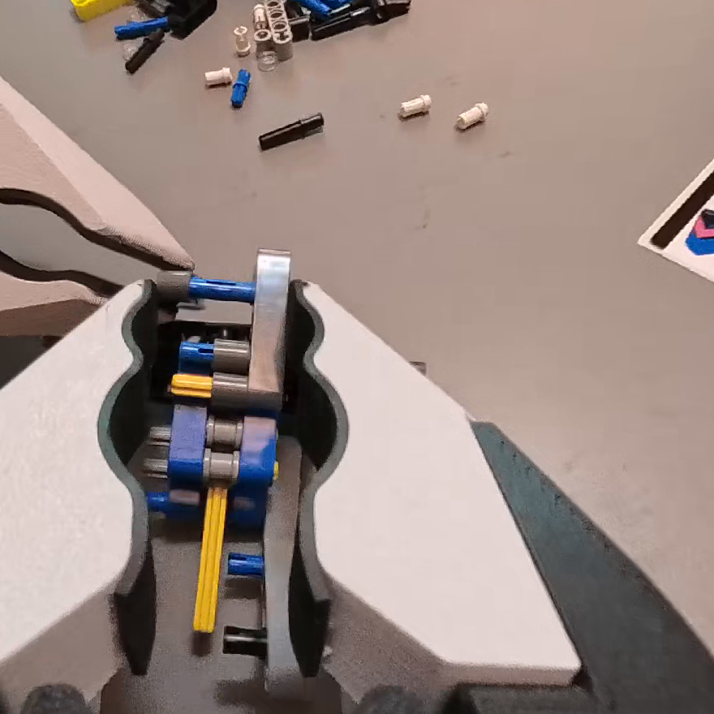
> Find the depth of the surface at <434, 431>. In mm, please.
Approx. 96 millimetres
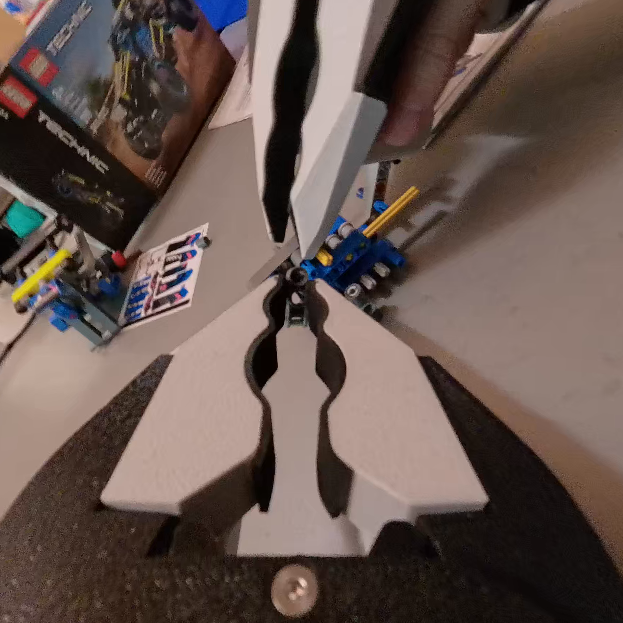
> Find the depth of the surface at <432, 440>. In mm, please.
Approx. 75 millimetres
